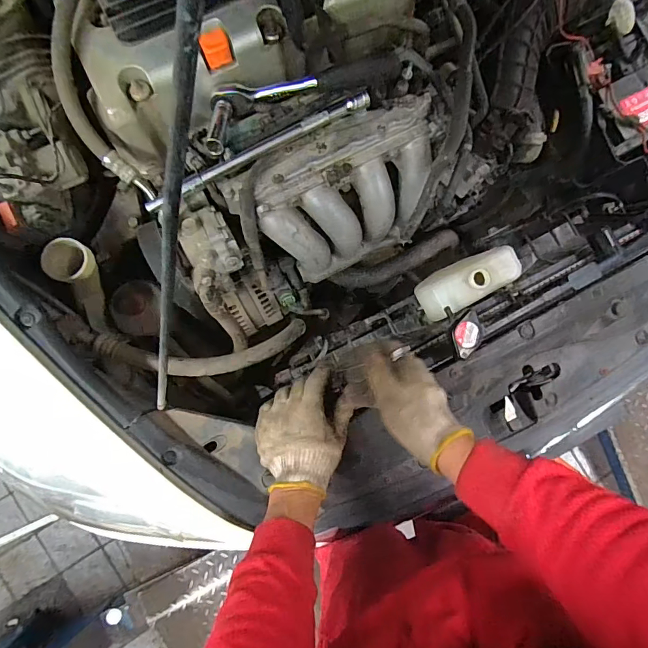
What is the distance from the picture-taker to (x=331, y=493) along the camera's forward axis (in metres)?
0.633

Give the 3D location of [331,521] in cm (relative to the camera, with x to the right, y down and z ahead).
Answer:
(1.2, 30.9, 65.0)

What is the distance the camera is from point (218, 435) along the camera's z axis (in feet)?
1.819

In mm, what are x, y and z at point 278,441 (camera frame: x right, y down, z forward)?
(-57, 148, 526)

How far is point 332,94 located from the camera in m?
0.547

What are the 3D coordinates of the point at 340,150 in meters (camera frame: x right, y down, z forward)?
(0.022, -0.232, 0.558)

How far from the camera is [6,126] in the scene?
50.8cm

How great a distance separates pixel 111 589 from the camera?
1.334 m

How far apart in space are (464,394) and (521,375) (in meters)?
0.126

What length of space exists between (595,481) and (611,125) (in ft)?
4.284

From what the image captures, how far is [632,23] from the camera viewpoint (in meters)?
0.630

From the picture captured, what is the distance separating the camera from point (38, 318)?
47.7 centimetres

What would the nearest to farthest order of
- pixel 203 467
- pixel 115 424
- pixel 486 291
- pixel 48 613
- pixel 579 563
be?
pixel 579 563, pixel 115 424, pixel 203 467, pixel 486 291, pixel 48 613

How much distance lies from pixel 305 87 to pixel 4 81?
1.204ft

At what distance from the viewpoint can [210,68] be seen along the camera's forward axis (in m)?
0.532

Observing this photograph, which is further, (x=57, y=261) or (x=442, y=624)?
(x=57, y=261)

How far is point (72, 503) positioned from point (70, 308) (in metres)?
0.304

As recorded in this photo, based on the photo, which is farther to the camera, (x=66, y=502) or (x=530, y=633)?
(x=66, y=502)

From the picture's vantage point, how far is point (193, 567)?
120.5 cm

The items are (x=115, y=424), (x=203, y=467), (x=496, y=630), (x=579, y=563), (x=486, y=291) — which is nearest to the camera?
(x=579, y=563)

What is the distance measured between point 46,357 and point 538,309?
2.117 ft
